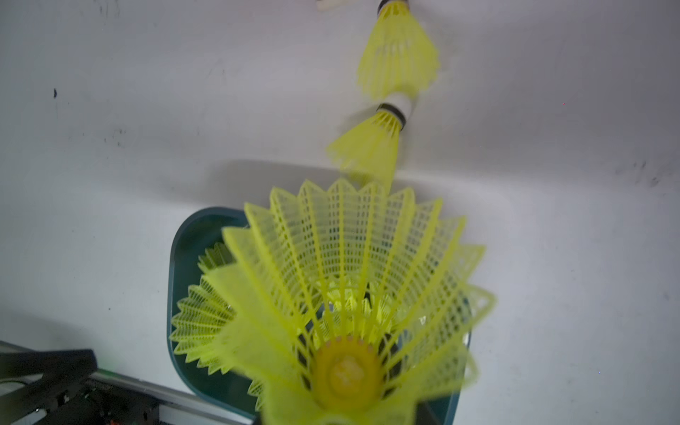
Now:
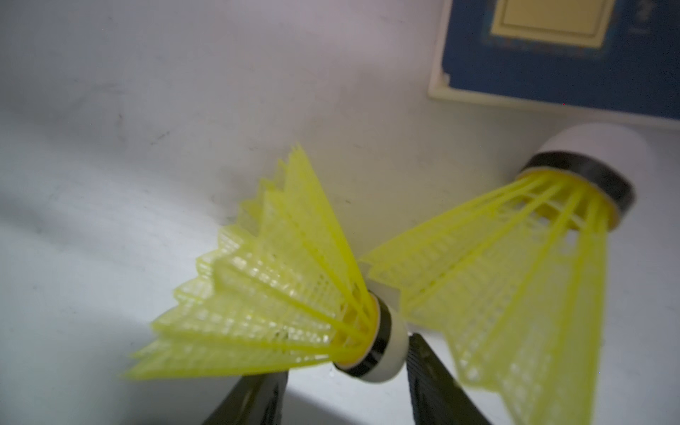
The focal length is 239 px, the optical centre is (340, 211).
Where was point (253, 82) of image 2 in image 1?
[263, 36]
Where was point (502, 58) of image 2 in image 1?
out of view
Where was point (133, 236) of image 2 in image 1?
[231, 116]
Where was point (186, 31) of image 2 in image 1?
[240, 31]
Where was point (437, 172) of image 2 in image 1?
[332, 35]
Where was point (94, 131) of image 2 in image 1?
[215, 80]
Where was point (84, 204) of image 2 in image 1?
[213, 110]
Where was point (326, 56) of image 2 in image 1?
[284, 16]
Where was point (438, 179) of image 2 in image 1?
[334, 37]
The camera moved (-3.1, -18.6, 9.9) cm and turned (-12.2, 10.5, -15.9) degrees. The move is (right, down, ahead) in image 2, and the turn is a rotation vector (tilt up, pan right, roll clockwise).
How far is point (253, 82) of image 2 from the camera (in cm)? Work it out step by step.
In image 1: (263, 36)
Lens distortion: small, but non-square pixels can throw off triangulation
Depth ≈ 8.3 cm
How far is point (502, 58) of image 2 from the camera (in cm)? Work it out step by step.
In image 1: out of view, so can't triangulate
Depth ≈ 6.8 cm
